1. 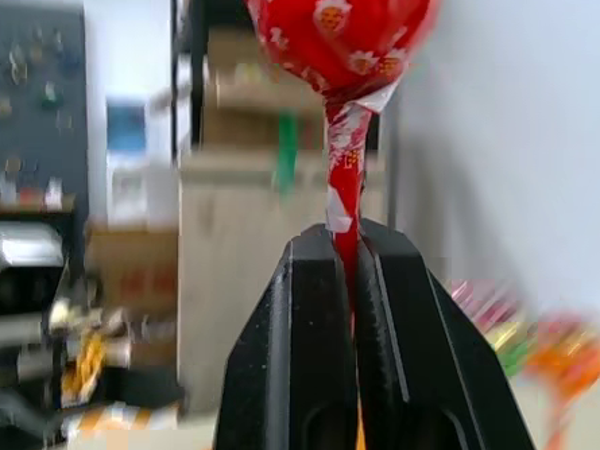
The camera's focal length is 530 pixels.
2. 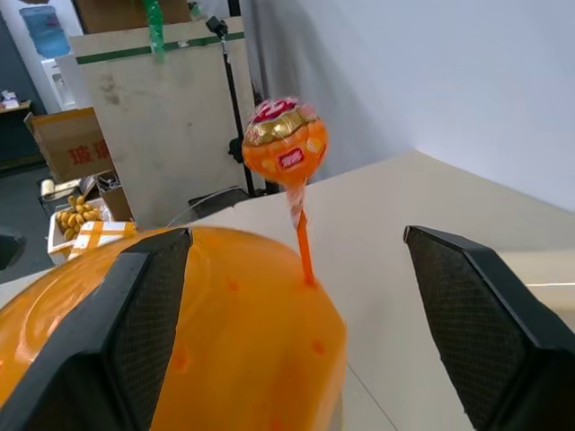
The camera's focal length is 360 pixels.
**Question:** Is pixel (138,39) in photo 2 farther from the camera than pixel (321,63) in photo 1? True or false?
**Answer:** True.

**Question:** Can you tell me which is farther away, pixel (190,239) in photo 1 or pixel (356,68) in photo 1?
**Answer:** Pixel (190,239) in photo 1.

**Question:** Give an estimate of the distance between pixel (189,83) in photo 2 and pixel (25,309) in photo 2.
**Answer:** 33.9 inches.

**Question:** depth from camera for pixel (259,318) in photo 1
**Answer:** 2.7 inches.

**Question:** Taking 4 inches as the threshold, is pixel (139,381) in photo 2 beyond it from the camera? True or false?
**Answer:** False.

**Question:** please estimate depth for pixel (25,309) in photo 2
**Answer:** 5.9 inches.

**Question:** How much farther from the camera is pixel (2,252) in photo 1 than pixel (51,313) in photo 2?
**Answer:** 5.1 inches.

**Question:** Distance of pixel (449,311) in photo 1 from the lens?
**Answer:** 2.7 inches.

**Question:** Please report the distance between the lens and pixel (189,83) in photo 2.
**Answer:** 35.9 inches.

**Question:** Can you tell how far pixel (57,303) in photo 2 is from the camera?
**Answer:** 5.8 inches.

